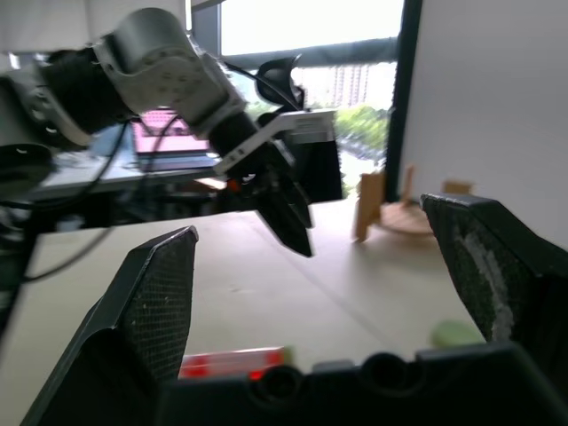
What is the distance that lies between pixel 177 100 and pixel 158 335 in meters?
0.244

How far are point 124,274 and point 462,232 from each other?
7.4 cm

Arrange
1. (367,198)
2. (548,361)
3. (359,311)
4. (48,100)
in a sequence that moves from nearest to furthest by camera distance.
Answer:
(548,361), (48,100), (359,311), (367,198)

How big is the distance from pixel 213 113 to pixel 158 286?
23.6cm

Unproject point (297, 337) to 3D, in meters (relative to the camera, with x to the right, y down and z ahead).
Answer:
(0.021, 0.144, 0.401)

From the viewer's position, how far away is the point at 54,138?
261 mm

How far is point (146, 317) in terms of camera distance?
68 mm

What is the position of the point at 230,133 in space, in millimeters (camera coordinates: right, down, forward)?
(-41, -66, 291)

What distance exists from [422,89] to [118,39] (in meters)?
0.806

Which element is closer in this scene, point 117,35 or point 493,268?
point 493,268

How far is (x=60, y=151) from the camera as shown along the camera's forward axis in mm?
273

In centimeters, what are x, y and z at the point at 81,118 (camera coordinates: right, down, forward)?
(-14.9, -7.1, 26.0)

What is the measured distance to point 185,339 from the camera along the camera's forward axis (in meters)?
0.089

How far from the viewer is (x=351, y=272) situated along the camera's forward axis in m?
0.562

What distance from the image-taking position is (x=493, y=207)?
0.246ft

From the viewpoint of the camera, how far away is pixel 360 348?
1.291 feet

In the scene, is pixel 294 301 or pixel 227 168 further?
pixel 294 301

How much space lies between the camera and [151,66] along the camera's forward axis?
248 mm

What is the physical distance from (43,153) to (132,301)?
0.257 metres

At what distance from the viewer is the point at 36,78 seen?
0.244 meters

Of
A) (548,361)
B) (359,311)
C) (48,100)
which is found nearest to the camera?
(548,361)

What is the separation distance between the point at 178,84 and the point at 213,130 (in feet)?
0.144

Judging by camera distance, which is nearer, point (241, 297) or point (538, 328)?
point (538, 328)
